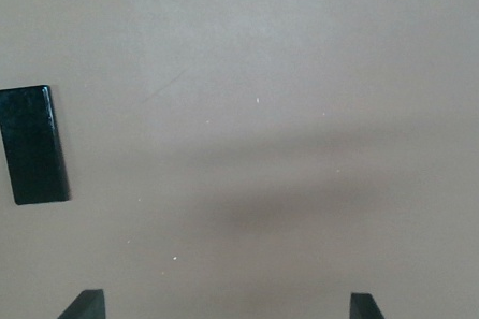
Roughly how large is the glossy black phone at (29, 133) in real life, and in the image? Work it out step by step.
Actual size ≈ 15.6 cm
Opposite edges: (21, 88), (43, 202)
Size in the image = √((43 - 21)² + (202 - 88)²) = 116 px
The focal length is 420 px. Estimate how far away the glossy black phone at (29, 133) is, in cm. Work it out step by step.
Depth = focal length · actual size / size in the image = 420 · 15.6 / 116 = 56.5 cm
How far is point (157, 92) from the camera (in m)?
0.55
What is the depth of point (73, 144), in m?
0.56
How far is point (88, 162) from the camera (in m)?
0.56
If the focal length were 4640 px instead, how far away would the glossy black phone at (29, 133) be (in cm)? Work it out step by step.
Depth = focal length · actual size / size in the image = 4640 · 15.6 / 116 = 624.0 cm
